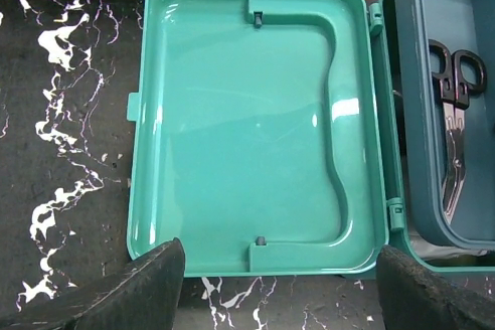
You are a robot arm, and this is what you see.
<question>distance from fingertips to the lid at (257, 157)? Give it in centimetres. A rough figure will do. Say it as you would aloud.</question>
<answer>Thirteen centimetres.</answer>
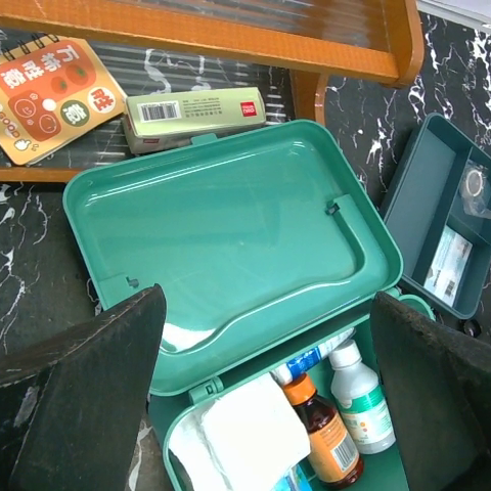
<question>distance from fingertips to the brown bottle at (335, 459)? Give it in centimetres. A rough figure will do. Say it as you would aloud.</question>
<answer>Twenty-six centimetres.</answer>
